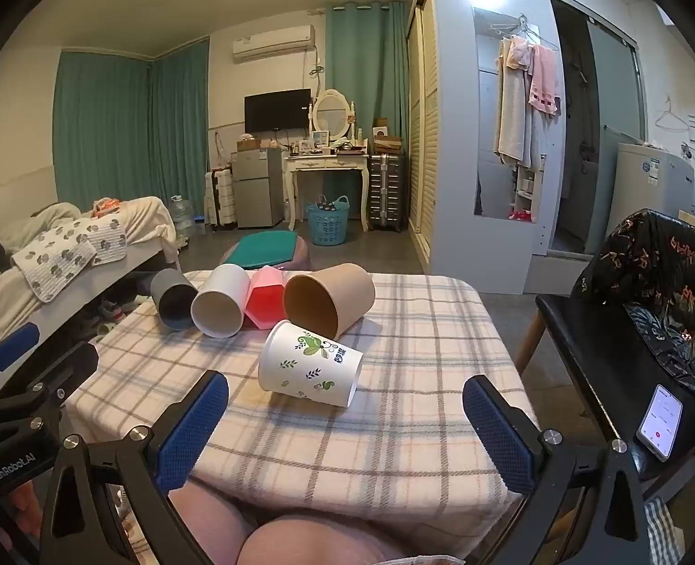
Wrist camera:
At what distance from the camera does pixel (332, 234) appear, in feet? 7.2 ft.
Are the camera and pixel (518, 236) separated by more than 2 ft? Yes.
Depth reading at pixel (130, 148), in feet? 8.0 ft.
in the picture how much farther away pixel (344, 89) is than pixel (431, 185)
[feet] 2.4 ft.
